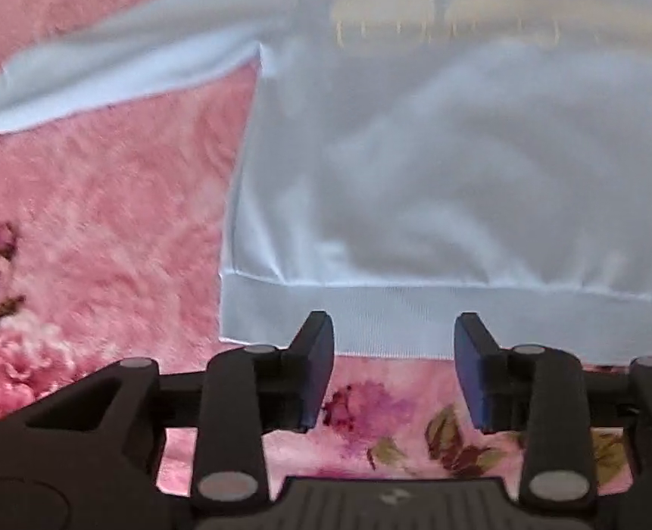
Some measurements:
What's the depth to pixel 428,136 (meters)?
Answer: 0.46 m
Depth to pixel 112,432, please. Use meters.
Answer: 0.08 m
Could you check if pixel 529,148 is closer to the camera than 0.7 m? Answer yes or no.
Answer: yes
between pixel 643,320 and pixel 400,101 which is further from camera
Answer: pixel 400,101
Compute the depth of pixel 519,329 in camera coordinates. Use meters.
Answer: 0.40 m
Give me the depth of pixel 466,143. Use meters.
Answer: 0.45 m
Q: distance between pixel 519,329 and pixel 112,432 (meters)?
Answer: 0.37 m
